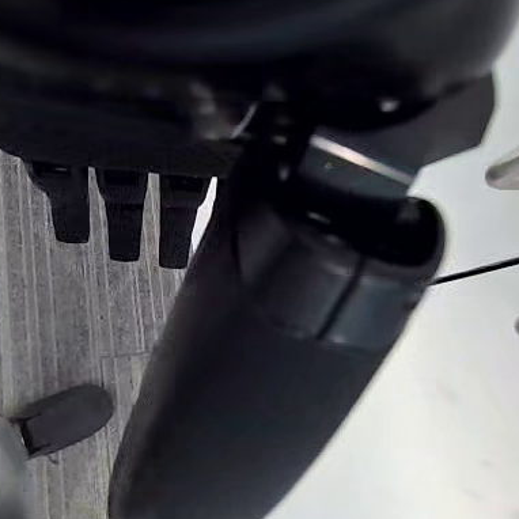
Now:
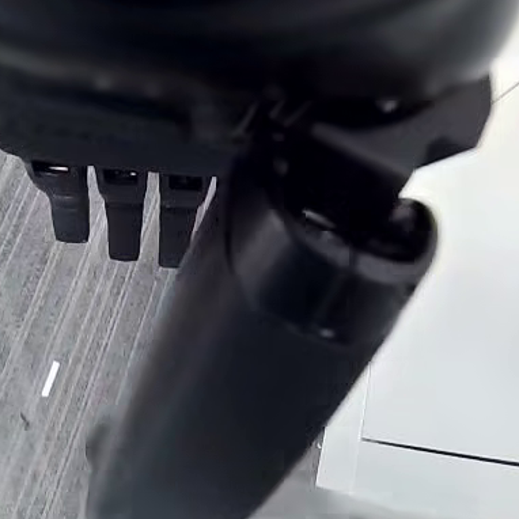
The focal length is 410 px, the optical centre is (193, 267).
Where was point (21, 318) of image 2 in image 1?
out of view
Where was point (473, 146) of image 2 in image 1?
on the gripper
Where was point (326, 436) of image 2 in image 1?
hidden
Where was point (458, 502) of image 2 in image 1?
hidden
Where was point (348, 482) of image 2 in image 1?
hidden
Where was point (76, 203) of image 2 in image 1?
on the gripper
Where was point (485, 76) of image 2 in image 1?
on the gripper
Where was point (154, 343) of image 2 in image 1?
on the gripper
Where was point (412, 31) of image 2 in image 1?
on the gripper
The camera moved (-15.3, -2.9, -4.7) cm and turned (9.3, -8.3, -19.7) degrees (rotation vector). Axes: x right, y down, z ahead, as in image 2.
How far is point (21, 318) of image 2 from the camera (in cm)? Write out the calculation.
Same point in image 1: out of view, so can't triangulate
Estimated depth: about 57.4 cm
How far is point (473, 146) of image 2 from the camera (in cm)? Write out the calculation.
Same point in image 1: it moves with the camera, so can't triangulate
Estimated depth: about 5.5 cm
